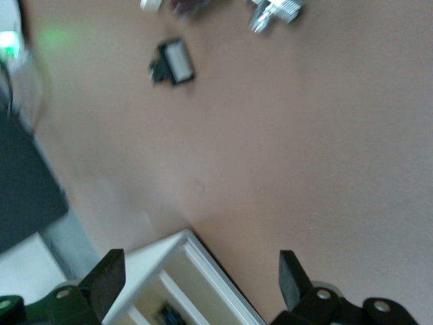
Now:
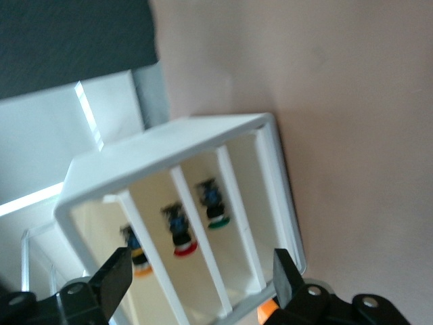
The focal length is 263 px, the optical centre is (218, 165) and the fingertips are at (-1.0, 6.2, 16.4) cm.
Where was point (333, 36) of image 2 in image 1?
[202, 170]
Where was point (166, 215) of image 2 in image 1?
out of view
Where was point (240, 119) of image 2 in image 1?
[167, 242]
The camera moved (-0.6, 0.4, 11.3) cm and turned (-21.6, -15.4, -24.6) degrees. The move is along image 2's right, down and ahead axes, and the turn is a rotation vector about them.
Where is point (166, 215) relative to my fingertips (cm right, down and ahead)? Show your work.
Match in image 1: out of view, so can't triangulate
Depth by eye ≈ 39.2 cm
Right of the camera = (x - centre x) * depth / focal length = (166 - 218) * 39.2 / 263 = -7.8 cm
Down from the camera = (y - centre y) * depth / focal length = (215 - 165) * 39.2 / 263 = 7.5 cm
Offset = (right, down, depth) - fingertips = (-7.8, 7.5, 39.2) - (-1.0, 6.2, 16.4) = (-6.8, 1.3, 22.8) cm
Between the fingers? no
